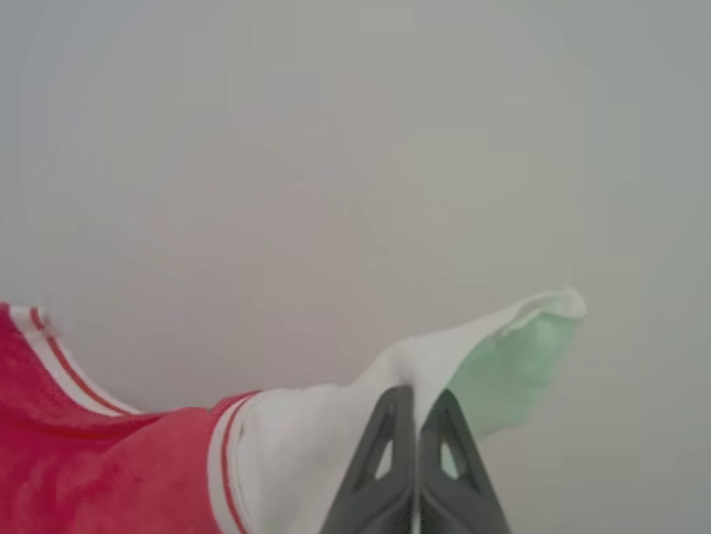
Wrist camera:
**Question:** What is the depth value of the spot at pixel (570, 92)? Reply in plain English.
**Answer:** 226 millimeters.

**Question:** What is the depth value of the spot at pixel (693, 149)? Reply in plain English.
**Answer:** 216 millimeters.

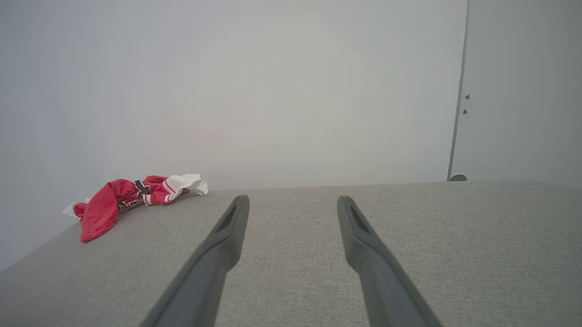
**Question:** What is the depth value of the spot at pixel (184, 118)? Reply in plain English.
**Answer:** 696 millimeters.

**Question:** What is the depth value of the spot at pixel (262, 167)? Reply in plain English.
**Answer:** 707 millimeters.

